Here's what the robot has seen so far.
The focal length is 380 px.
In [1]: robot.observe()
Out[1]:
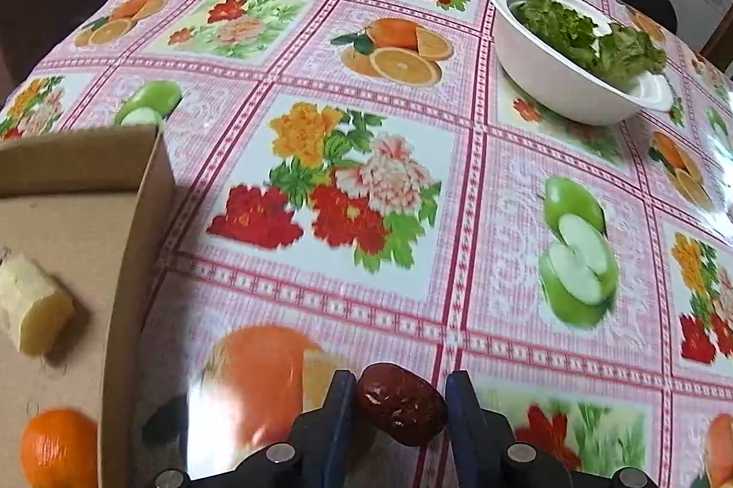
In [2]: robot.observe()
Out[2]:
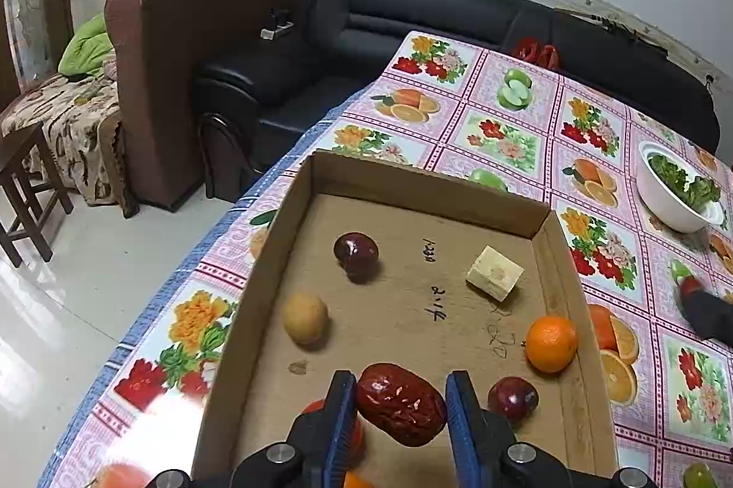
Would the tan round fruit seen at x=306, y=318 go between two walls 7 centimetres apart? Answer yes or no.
yes

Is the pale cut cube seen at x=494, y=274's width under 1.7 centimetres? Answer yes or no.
no

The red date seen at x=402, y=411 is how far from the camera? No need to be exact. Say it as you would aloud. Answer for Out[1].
eleven centimetres

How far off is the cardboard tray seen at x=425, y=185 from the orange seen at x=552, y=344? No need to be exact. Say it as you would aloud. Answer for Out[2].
fifteen centimetres

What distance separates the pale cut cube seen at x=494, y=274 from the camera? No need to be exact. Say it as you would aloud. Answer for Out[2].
twenty-five centimetres

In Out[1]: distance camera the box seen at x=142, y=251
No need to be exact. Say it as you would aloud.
eleven centimetres

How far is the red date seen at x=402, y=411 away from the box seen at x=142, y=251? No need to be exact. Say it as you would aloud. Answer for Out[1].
ten centimetres

